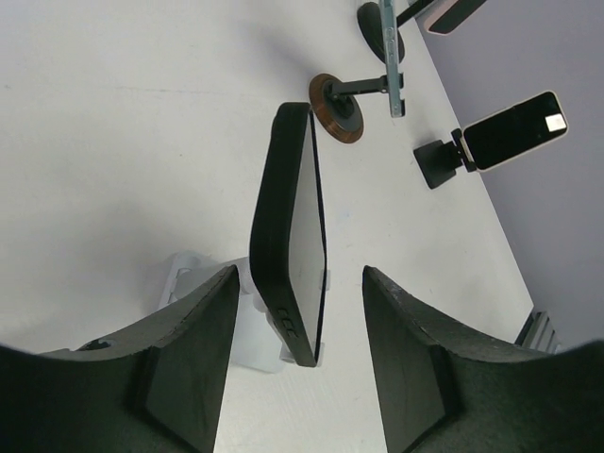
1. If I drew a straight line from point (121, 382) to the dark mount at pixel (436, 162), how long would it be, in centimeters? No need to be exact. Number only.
63
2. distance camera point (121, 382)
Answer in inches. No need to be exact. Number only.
2
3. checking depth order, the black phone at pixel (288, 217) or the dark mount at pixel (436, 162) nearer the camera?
black phone
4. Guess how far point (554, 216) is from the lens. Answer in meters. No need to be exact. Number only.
0.75
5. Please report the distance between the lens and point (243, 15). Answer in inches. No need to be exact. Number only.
16
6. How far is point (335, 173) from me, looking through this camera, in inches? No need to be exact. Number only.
17
